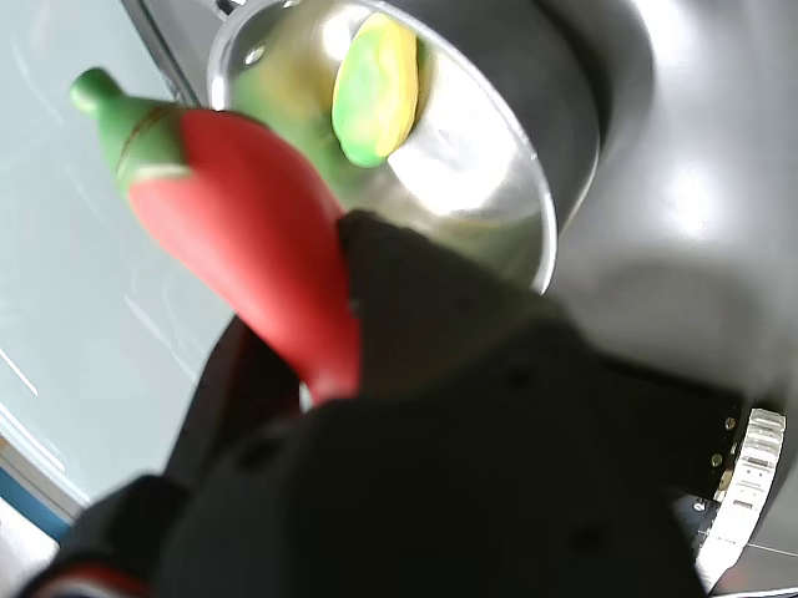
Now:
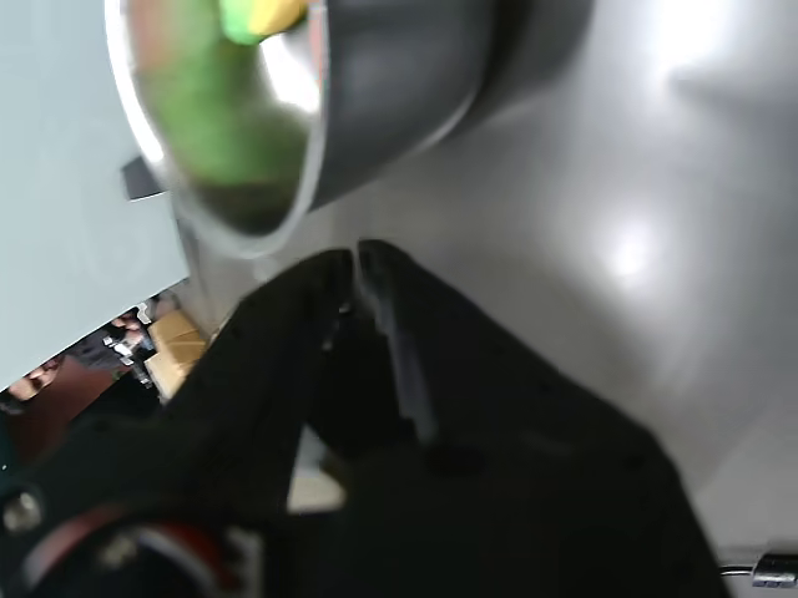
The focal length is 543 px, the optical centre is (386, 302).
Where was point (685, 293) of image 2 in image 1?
[781, 243]
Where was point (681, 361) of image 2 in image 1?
[793, 290]
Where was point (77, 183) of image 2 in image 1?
[219, 323]
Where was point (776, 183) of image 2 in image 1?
out of view
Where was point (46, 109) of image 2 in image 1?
[165, 265]
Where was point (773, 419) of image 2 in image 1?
out of view
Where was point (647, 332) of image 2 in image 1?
[765, 278]
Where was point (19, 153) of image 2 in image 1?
[153, 313]
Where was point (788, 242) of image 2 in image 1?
out of view
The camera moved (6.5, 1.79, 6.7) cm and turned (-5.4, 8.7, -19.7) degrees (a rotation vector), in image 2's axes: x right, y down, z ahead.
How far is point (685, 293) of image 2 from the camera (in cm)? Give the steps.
Match in image 1: (781, 243)
Lens distortion: too large to triangulate
Depth by eye ≈ 18.7 cm
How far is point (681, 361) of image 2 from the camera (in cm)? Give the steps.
Match in image 1: (793, 290)
Lens distortion: too large to triangulate
Depth by eye ≈ 20.2 cm
